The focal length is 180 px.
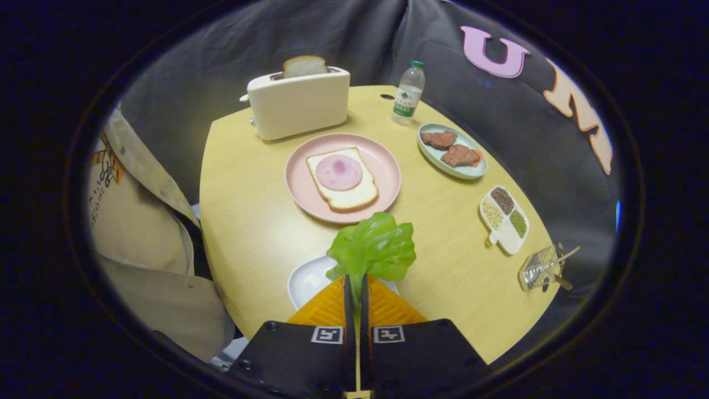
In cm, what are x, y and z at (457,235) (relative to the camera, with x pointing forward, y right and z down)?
(30.0, 18.3, 6.1)

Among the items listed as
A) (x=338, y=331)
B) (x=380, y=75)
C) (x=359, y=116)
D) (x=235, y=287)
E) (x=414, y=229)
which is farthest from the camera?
(x=380, y=75)

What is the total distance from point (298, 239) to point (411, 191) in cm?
22.7

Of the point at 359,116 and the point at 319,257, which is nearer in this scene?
the point at 319,257

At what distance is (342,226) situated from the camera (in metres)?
0.28

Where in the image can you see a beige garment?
[138,233]

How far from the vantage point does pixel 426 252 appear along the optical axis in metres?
0.28

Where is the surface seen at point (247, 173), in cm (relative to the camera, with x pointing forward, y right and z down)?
(30.6, -22.0, -7.5)

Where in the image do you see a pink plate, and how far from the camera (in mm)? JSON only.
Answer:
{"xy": [382, 160], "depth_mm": 337}

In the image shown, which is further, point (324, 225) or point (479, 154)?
point (479, 154)

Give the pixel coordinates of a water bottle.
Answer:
(409, 93)

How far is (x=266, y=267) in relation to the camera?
0.753 ft

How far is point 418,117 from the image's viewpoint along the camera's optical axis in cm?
48.9

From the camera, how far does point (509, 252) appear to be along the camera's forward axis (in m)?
0.27

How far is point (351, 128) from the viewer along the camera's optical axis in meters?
0.41

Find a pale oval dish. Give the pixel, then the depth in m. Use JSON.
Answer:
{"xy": [462, 170], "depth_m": 0.374}

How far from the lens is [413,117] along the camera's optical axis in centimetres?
48.1

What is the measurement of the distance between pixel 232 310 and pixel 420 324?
27.9 centimetres

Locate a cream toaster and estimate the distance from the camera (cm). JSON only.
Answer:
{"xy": [299, 105], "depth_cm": 29.3}

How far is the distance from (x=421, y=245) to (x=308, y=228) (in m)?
0.18

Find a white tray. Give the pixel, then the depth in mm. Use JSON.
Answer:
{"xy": [307, 282], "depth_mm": 226}

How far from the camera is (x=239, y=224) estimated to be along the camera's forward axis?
255 mm

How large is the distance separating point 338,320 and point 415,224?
250 millimetres
